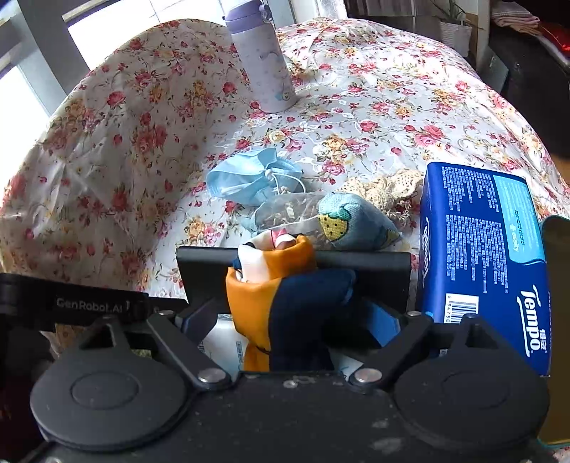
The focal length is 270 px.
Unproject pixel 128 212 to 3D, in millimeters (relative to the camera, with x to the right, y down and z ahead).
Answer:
(-190, -27, 268)

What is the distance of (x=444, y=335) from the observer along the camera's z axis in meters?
0.08

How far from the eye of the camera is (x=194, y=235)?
10.90 inches

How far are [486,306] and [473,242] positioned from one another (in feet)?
0.14

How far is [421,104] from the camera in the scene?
316 mm

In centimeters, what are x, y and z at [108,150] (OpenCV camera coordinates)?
(-20.8, -9.5, 23.8)

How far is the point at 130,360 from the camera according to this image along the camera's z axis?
0.177 ft

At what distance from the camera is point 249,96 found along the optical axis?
402 mm

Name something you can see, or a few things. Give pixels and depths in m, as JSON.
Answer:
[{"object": "crocheted doily", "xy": [385, 188], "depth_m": 0.214}, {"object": "black box", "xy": [374, 267], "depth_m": 0.146}, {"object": "light-blue printed pouch", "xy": [356, 221], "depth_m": 0.142}, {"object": "blue face mask", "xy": [249, 175], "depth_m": 0.236}, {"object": "pale bottle", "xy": [263, 67], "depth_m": 0.323}, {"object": "blue Tempo tissue pack", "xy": [480, 249], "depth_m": 0.132}]

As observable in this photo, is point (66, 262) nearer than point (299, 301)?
No

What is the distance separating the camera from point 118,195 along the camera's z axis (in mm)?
255

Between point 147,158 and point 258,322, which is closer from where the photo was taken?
point 258,322

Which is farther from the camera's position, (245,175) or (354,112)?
(354,112)

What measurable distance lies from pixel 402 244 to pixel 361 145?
0.456 ft

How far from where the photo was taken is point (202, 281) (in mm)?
184

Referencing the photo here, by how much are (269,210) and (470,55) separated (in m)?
1.15

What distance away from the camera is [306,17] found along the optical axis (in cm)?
96.3

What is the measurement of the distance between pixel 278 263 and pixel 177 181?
28.0 centimetres
